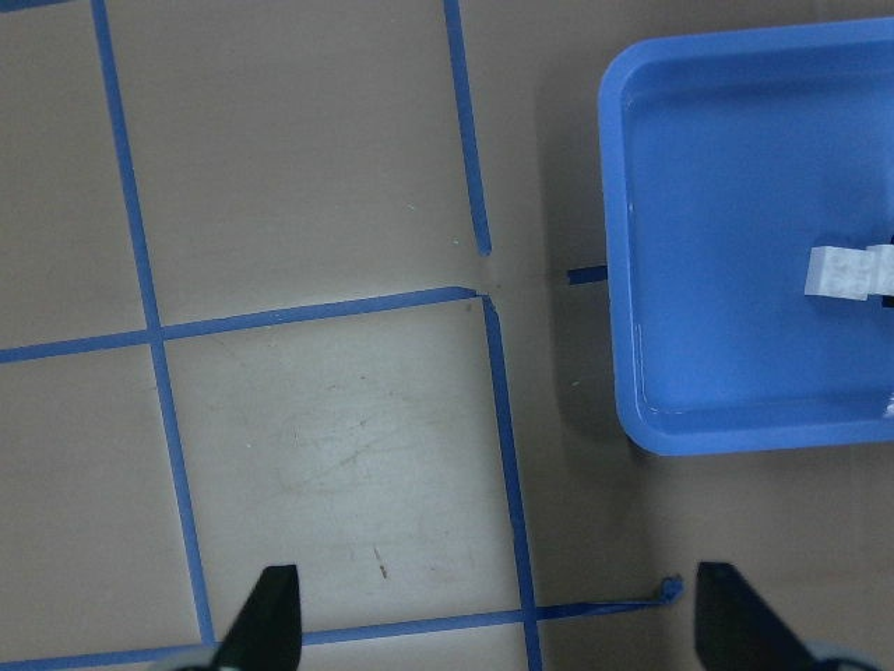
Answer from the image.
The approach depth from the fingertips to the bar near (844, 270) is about 267 mm.
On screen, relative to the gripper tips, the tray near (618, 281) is higher.
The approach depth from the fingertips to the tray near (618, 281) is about 263 mm.
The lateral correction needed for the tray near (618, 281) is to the right.
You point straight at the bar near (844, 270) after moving 243 mm to the right and 74 mm up.
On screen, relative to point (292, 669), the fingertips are higher.
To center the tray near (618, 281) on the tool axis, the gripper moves 95 mm to the right and 66 mm up.
